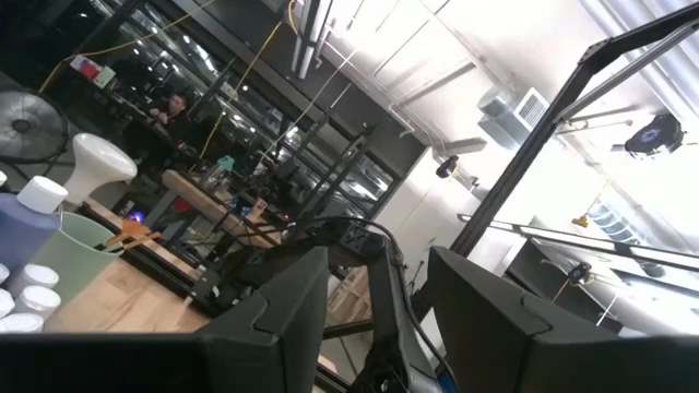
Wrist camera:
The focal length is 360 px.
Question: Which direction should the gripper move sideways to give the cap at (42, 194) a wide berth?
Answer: right

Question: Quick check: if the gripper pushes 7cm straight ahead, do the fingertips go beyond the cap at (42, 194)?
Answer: no

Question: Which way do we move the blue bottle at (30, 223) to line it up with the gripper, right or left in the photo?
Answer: right

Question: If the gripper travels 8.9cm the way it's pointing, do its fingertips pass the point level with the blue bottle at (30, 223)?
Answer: no

